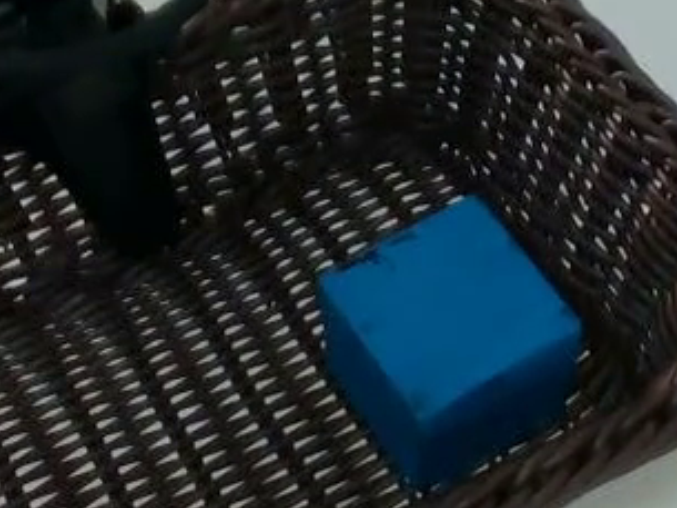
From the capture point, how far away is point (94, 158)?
39.4 centimetres

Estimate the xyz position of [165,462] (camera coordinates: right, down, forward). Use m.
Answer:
(-0.064, 0.077, 0.498)

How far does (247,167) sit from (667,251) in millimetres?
182

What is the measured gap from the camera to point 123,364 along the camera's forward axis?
0.53 metres

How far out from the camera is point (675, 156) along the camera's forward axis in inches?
17.36

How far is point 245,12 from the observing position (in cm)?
50.2

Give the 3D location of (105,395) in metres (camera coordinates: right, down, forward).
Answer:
(-0.089, 0.054, 0.516)

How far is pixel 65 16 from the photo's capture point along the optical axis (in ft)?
1.22

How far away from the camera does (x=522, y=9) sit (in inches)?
19.55

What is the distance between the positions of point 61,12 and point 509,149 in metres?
0.22

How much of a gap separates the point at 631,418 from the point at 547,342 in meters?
0.07

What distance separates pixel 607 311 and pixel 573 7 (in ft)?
0.37

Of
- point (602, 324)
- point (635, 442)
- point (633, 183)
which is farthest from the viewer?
point (602, 324)

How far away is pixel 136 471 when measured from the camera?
0.49 m

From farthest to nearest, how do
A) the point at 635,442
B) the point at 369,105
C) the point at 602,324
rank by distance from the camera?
the point at 369,105
the point at 602,324
the point at 635,442

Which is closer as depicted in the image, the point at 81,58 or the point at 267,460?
the point at 81,58

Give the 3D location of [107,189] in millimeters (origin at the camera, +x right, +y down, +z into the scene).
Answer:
(-68, -19, 405)

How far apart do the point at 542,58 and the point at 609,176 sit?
52 mm

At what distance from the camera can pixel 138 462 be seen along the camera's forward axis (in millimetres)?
499

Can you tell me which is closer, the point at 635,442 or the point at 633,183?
the point at 635,442

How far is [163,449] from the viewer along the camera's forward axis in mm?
501

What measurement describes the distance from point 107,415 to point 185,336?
0.149 feet
